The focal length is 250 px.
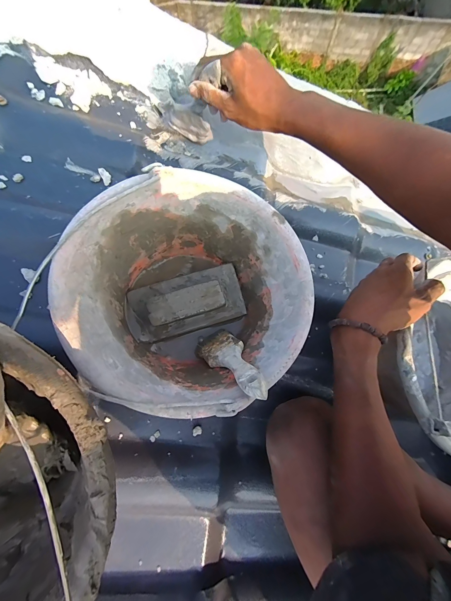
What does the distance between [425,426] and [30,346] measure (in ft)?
1.32

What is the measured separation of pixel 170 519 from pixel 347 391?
1.012 ft

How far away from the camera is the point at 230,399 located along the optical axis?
23.3 centimetres

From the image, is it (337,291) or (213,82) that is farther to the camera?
(337,291)

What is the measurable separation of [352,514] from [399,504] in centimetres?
4.8

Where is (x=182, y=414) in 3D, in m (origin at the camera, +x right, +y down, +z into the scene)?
(-0.038, 0.101, 0.224)

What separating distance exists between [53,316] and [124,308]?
0.451 feet

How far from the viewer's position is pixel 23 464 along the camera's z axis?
9.47 inches

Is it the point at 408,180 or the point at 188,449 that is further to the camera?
the point at 188,449

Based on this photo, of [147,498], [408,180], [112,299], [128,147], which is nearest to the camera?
[408,180]

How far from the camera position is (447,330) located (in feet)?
1.50

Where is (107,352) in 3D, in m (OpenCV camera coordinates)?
(-0.115, 0.051, 0.246)

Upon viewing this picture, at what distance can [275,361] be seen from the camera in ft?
0.85

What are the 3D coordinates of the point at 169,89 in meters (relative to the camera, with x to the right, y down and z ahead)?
(-0.095, -0.358, 0.430)

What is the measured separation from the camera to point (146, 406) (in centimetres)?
21.5

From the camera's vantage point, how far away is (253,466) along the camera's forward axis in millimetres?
410

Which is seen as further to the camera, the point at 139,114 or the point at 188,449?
the point at 139,114

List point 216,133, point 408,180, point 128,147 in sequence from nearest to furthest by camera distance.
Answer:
point 408,180 < point 128,147 < point 216,133

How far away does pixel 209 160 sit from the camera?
0.47m

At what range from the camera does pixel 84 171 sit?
0.40m

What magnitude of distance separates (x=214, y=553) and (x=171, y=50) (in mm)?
797

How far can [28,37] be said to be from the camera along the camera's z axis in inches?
15.36

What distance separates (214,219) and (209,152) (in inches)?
9.52
